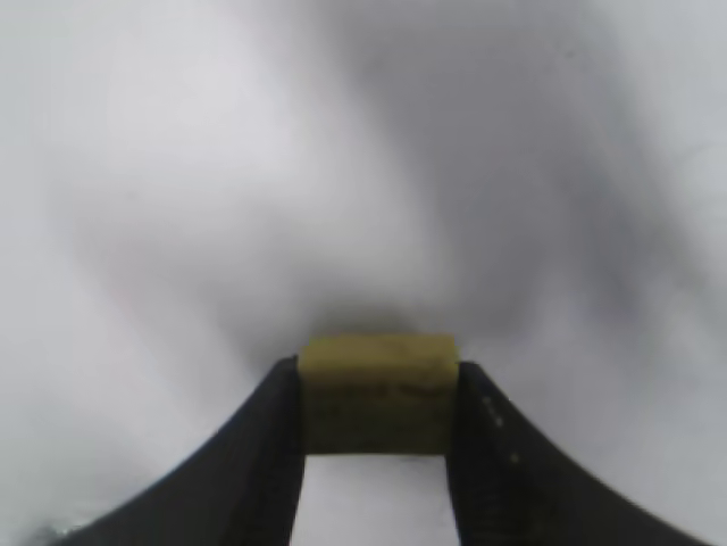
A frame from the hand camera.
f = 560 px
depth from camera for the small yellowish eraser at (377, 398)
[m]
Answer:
About 0.107m.
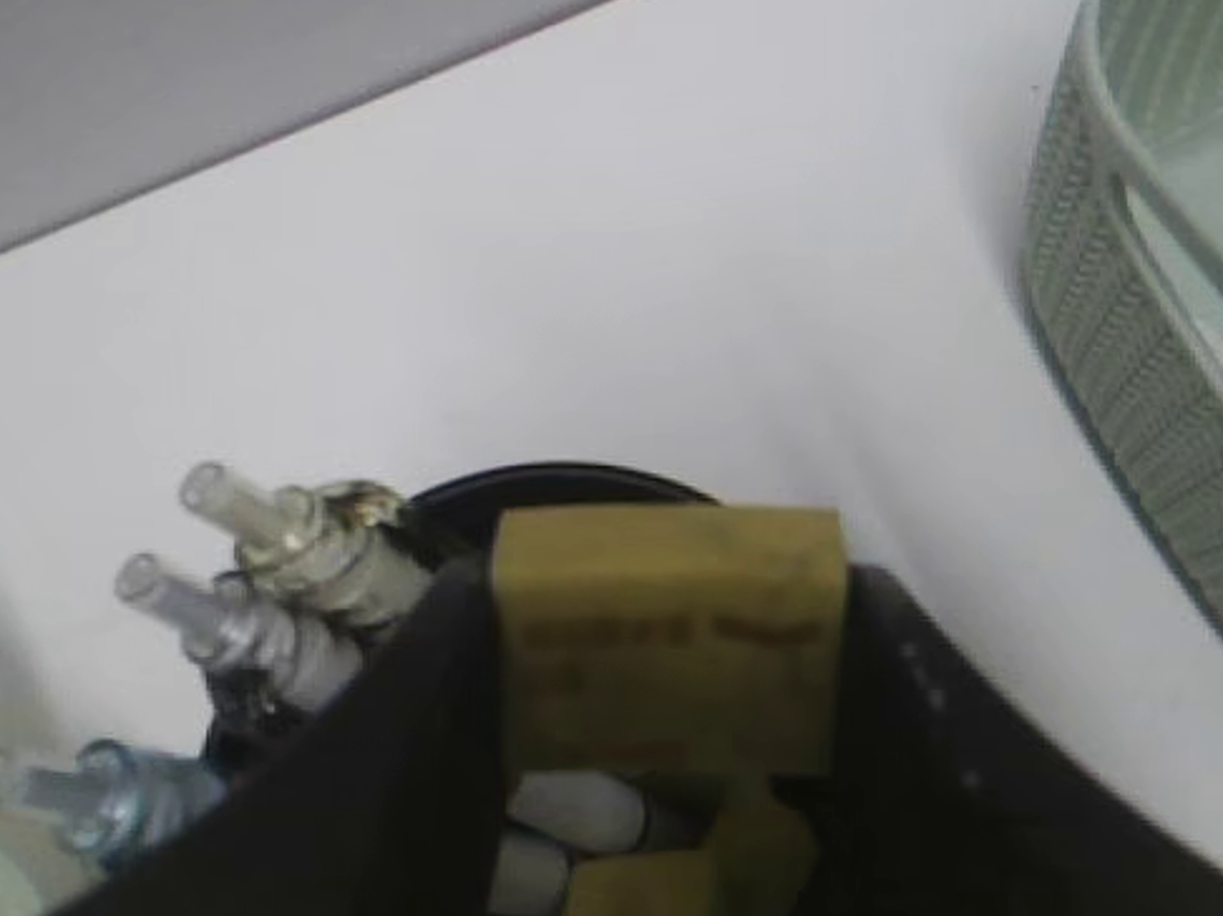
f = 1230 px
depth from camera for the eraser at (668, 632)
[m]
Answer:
About 0.108m.
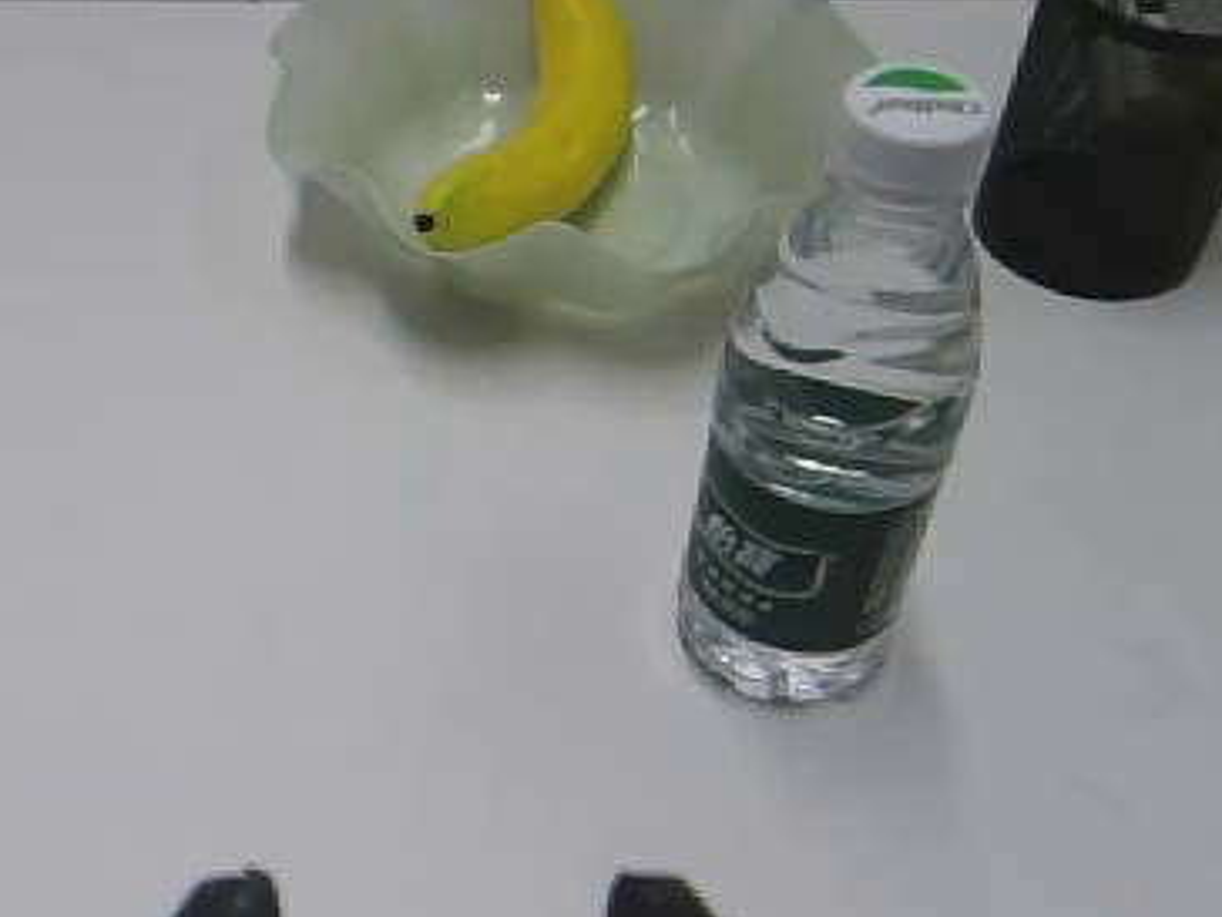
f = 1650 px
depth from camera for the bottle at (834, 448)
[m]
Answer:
About 0.384m.
